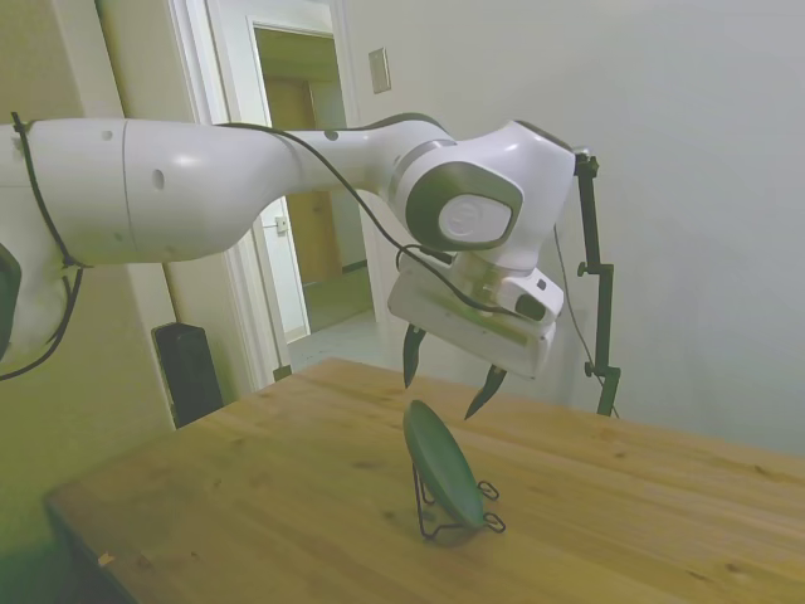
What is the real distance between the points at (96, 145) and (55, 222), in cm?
5.8
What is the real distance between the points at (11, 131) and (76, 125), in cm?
3.8
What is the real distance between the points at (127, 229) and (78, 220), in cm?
2.9
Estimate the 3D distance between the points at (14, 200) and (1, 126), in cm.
5.9
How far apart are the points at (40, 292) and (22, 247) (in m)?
0.041
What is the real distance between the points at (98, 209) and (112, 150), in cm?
4.1
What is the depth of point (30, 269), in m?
0.334
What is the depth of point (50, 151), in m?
0.326
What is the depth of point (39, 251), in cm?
33.5
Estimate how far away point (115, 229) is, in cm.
34.5
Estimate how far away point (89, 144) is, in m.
0.334
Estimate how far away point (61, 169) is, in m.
0.325
